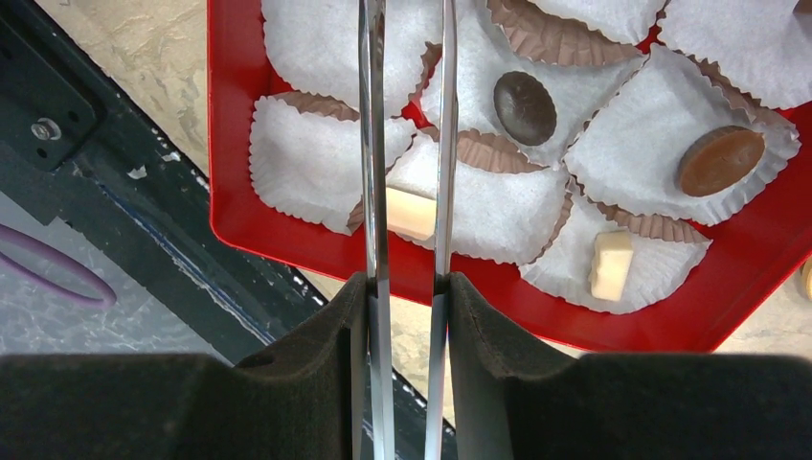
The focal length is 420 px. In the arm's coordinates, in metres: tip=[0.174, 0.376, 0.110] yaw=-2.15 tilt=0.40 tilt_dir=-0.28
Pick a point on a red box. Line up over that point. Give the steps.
Red box: pixel (225, 144)
Spot straight below the gripper: (431, 181)
Gap right in the picture: about -0.089 m
Gap up in the picture: about 0.032 m
Picture right, in the arm's axes = (cos(yaw), sin(yaw)) = (cos(-2.15), sin(-2.15)) = (-0.547, -0.837)
Picture up, in the arm's axes = (-sin(yaw), cos(yaw)) = (0.837, -0.547)
Move = gap right * picture right + gap up * picture up = -0.089 * (-0.547, -0.837) + 0.032 * (0.837, -0.547) = (0.075, 0.057) m
Target = tip + move = (0.174, 0.376) + (0.075, 0.057) = (0.249, 0.433) m
Distance to move = sqrt(0.075^2 + 0.057^2) = 0.094 m
Already lined up (within 0.02 m)? 0.094 >= 0.02, so no
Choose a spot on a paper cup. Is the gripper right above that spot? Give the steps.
Paper cup: pixel (315, 162)
Spot straight below the gripper: (431, 181)
Gap right in the picture: about -0.065 m
Gap up in the picture: about 0.009 m
Picture right, in the arm's axes = (cos(yaw), sin(yaw)) = (cos(-2.15), sin(-2.15)) = (-0.547, -0.837)
Picture up, in the arm's axes = (-sin(yaw), cos(yaw)) = (0.837, -0.547)
Move = gap right * picture right + gap up * picture up = -0.065 * (-0.547, -0.837) + 0.009 * (0.837, -0.547) = (0.043, 0.049) m
Target = tip + move = (0.174, 0.376) + (0.043, 0.049) = (0.217, 0.425) m
Distance to move = sqrt(0.043^2 + 0.049^2) = 0.065 m
Lined up (within 0.02 m)? 0.065 >= 0.02, so no
